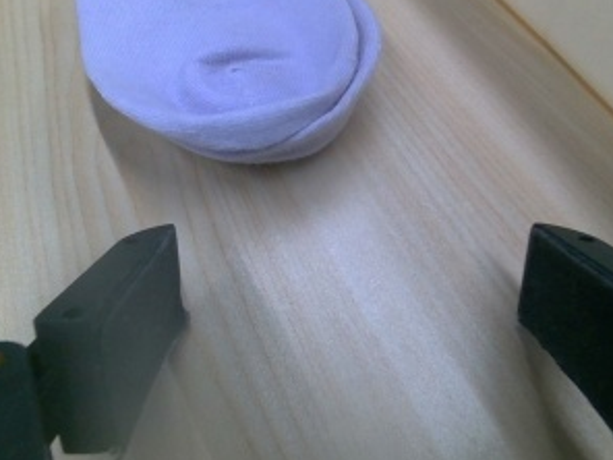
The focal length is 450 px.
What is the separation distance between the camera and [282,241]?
0.367 ft

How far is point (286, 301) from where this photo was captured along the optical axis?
4.11 inches

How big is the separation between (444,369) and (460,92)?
8.3cm

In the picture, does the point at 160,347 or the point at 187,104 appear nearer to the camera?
the point at 160,347

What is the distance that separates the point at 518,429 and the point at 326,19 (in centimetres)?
10.9

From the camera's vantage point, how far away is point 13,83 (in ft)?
0.462

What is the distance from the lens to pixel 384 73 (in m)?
0.139

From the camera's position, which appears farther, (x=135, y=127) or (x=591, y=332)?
(x=135, y=127)

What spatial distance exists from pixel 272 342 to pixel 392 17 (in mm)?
116

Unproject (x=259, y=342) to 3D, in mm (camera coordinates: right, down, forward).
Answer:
(-10, 25, 100)

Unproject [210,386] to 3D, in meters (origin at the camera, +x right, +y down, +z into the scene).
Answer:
(-0.020, 0.033, 0.095)

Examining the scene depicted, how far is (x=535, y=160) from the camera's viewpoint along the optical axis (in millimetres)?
121

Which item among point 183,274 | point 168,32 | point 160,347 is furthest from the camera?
point 168,32

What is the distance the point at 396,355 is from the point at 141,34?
0.111 meters

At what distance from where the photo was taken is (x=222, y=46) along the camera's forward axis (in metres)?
0.125

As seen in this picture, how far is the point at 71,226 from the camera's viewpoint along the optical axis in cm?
11.5

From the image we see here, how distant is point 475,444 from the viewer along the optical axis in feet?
0.291

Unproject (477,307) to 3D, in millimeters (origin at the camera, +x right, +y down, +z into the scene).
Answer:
(39, 18, 102)

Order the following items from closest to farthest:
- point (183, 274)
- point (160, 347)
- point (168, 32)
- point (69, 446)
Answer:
point (69, 446)
point (160, 347)
point (183, 274)
point (168, 32)

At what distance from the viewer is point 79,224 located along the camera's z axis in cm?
11.6

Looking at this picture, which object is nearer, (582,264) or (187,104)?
(582,264)

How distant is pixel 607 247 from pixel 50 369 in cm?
8.8
